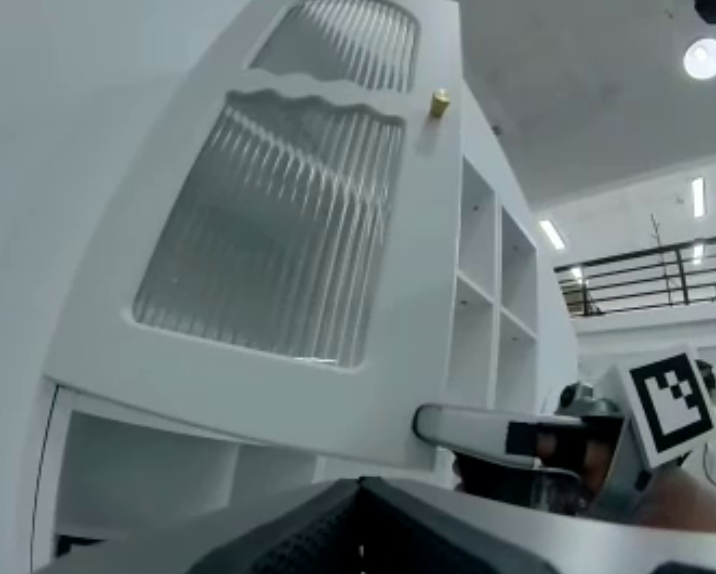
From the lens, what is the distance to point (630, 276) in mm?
3761

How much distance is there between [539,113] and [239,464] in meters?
4.640

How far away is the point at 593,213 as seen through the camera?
4409 mm

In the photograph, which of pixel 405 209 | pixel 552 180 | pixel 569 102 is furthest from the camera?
pixel 552 180

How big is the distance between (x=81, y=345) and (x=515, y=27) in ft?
13.963

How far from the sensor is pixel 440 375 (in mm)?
220

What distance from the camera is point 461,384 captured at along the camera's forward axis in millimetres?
672

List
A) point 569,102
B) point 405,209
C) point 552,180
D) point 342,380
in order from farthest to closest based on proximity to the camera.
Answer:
point 552,180, point 569,102, point 405,209, point 342,380

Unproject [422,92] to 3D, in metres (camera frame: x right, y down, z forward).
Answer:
(0.070, -0.211, 0.325)

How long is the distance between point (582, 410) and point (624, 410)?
0.038 metres

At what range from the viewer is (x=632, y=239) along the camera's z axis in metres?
3.888

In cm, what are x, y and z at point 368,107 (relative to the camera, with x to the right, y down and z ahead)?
(1.1, -18.2, 31.0)

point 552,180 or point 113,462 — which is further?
point 552,180

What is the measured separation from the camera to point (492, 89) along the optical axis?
353.4cm

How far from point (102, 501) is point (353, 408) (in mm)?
450

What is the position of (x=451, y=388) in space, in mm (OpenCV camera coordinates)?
(206, 223, 684)

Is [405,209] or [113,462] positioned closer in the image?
[405,209]

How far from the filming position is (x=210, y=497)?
443mm

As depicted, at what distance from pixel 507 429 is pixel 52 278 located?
14.00 inches

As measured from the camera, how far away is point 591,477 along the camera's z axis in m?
0.156

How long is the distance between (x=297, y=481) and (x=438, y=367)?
256 mm

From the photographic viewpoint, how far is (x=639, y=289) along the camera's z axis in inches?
143.36
